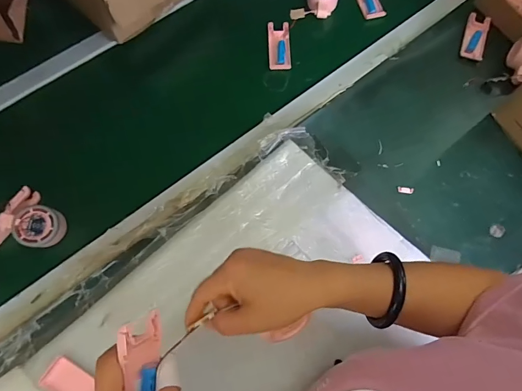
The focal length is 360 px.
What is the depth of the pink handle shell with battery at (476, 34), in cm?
68.3
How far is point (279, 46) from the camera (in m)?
0.669
